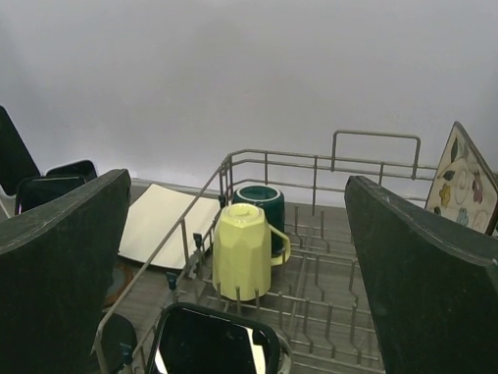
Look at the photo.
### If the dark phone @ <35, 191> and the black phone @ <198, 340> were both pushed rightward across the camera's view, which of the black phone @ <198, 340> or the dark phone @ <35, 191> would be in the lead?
the black phone

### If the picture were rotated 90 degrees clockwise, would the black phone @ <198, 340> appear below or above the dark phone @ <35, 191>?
below

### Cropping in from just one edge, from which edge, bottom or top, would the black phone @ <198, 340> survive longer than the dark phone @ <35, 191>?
top

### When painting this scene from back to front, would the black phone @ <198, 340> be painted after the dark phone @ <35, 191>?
yes

